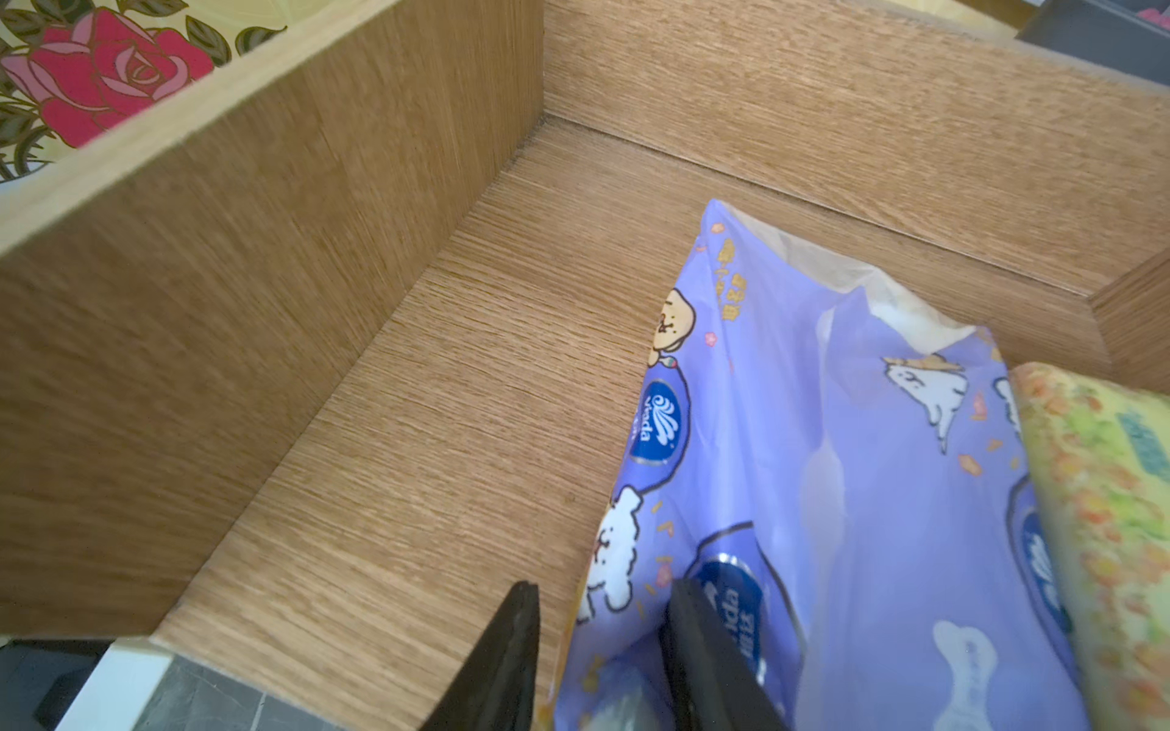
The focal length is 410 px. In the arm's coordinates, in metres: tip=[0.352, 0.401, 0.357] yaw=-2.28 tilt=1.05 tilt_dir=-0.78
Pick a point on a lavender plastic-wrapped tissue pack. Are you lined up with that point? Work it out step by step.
Lavender plastic-wrapped tissue pack: at (896, 529)
Spot straight below the gripper: (600, 601)
Error right in the picture ≈ 0.068 m
Error up in the picture ≈ 0.015 m
Picture right, in the arm's axes = (cos(yaw), sin(yaw)) = (cos(-2.28), sin(-2.28)) = (-0.651, -0.759)
Picture up, in the arm's axes = (-sin(yaw), cos(yaw)) = (0.759, -0.651)
Move = error right · picture right + error up · picture up = 0.068 · (-0.651, -0.759) + 0.015 · (0.759, -0.651) = (-0.033, -0.061) m
Target = tip + move = (0.352, 0.401) + (-0.033, -0.061) = (0.319, 0.340) m
Length of the move = √((-0.033)² + (-0.061)²) = 0.069 m
Lined up (within 0.02 m)? 0.069 ≥ 0.02, so no
